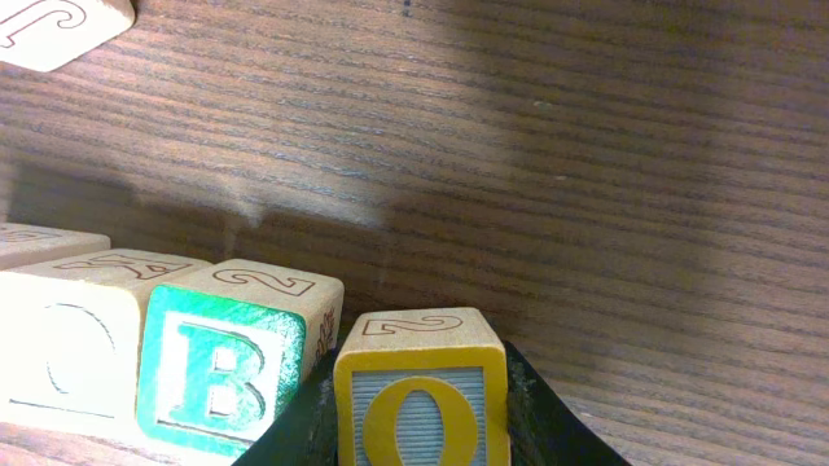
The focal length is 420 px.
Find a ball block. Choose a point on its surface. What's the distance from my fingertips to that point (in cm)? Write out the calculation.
Where the fingertips would meet: pixel (409, 385), depth ~ 9.5 cm
Ball block: pixel (73, 306), depth ~ 7.7 cm
Forward = object depth - fingertip depth = 7.7 - 9.5 = -1.8 cm
Right of the fingertips ~ -6.2 cm
Down from the fingertips ~ -2.1 cm
Distance = sqrt(forward**2 + right**2 + down**2) = sqrt((-1.8)**2 + (-6.2)**2 + (-2.1)**2) = 6.8 cm
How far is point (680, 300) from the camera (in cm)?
9.9
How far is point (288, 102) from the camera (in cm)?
10.0
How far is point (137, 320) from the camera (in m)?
0.077
